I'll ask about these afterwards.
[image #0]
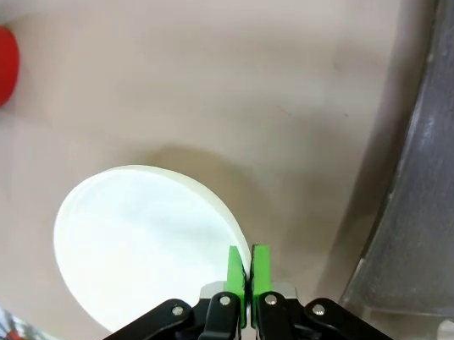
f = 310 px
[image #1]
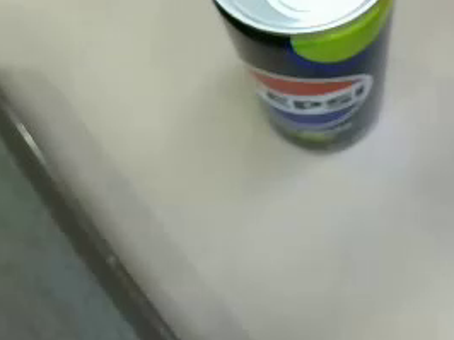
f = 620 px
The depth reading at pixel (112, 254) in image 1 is 22.7 centimeters.
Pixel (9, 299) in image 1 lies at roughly 23.7 centimeters from the camera.
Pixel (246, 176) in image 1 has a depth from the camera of 24.0 centimeters.
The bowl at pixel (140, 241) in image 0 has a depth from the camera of 16.3 centimeters.
